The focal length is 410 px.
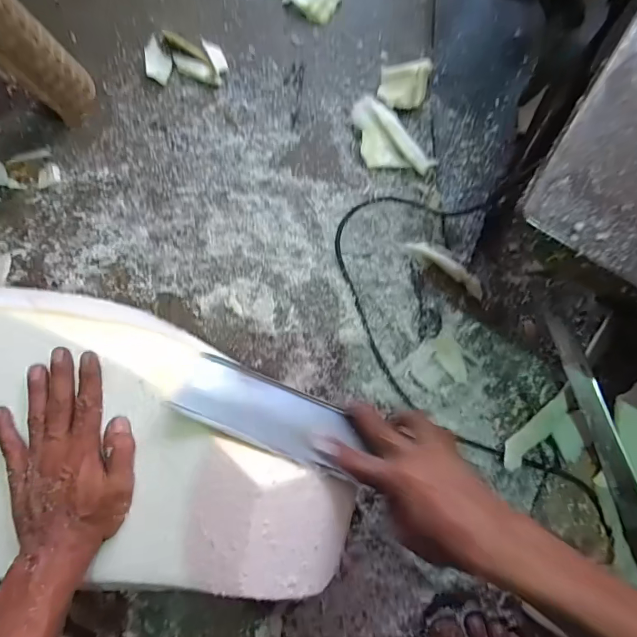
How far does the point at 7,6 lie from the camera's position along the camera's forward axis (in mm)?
411

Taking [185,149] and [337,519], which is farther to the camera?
[185,149]

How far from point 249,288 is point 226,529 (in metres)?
0.271

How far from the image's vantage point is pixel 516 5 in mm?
513

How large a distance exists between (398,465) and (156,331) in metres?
0.276

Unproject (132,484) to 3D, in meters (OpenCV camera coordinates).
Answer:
(-0.165, 0.147, 0.367)

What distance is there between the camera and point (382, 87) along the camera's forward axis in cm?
53.4

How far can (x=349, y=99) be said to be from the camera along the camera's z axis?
0.543 m

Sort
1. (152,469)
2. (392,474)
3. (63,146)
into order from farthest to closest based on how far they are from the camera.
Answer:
(63,146) → (152,469) → (392,474)

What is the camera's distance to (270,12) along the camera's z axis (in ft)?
1.826

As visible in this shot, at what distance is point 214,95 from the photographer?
541 mm

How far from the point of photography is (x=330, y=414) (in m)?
0.397

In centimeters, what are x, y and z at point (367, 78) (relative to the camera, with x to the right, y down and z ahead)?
(6.4, -31.8, 54.8)

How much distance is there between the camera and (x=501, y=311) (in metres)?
0.509

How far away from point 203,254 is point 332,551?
0.358 metres

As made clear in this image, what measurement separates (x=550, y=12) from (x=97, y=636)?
3.043ft

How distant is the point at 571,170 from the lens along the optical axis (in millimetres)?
279

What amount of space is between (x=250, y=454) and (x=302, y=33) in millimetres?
536

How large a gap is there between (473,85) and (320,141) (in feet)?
0.678

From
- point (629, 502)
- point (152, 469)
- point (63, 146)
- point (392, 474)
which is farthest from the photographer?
point (63, 146)

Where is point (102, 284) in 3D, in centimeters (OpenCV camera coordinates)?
(-26.5, -4.2, 51.0)

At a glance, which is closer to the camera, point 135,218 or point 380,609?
point 380,609

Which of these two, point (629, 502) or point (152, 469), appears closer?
point (152, 469)
